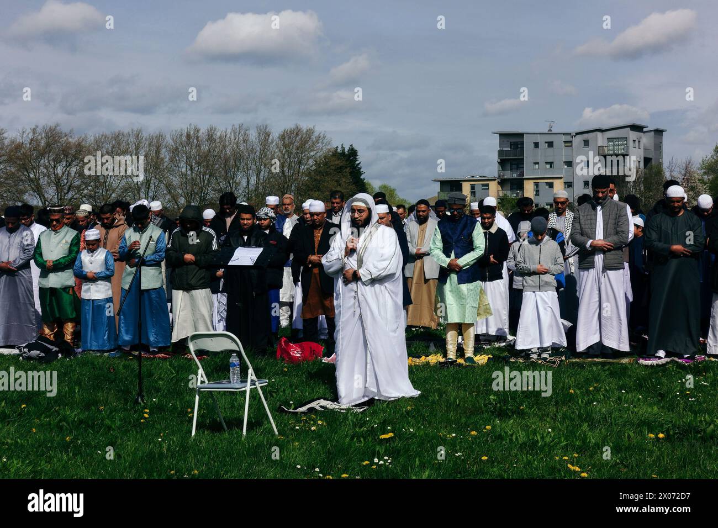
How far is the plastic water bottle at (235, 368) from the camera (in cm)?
754.3
